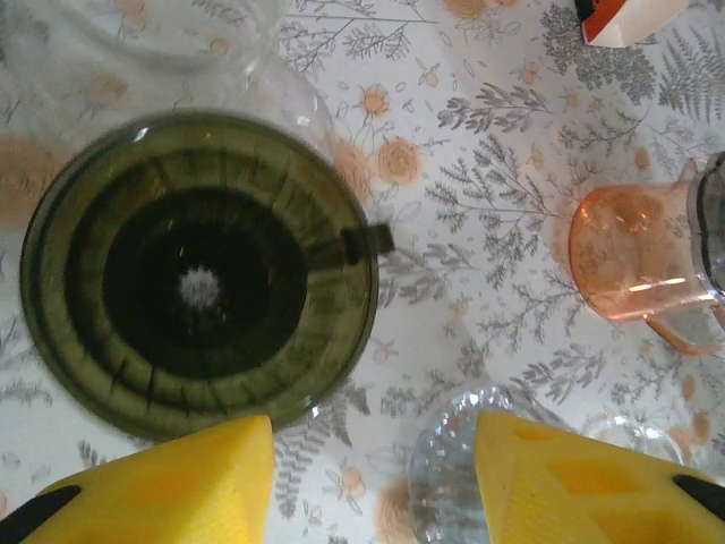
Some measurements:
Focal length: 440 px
Estimate the dark green dripper at (198,278)'s real width, not how big it looks in the image. Answer in inches. Format: JSON -> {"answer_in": 4.1}
Estimate depth: the dark green dripper at (198,278). Answer in inches. Format: JSON -> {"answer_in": 8.3}
